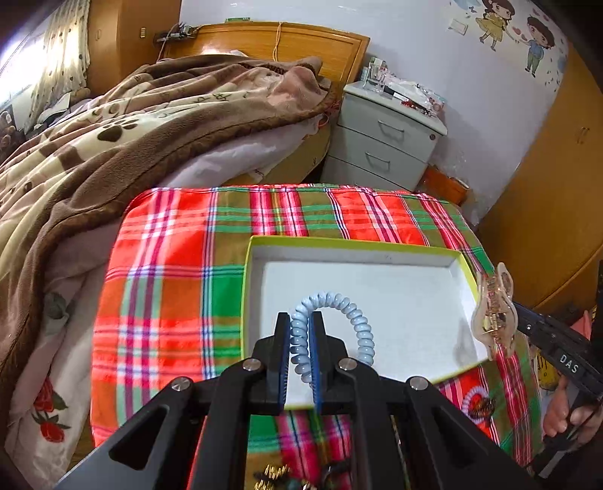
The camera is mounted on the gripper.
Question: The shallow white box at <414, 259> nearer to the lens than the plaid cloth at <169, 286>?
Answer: no

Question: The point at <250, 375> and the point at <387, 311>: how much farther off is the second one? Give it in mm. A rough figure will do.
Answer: 160

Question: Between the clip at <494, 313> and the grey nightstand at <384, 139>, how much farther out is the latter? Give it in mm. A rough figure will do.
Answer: 597

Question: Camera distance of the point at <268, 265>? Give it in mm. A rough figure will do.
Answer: 237

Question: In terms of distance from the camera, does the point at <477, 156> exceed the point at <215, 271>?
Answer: yes

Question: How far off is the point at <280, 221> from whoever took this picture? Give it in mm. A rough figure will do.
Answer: 279

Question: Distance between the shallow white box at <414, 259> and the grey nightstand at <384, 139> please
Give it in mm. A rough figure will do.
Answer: 667

